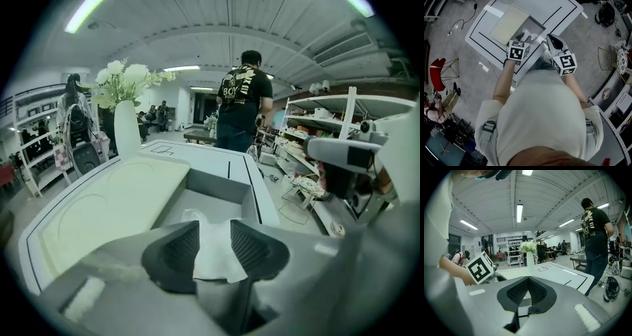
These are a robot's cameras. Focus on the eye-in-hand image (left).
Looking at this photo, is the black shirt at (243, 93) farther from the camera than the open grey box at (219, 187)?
Yep.
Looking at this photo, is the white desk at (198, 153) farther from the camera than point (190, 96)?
Nope.
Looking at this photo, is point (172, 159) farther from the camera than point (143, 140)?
Nope.
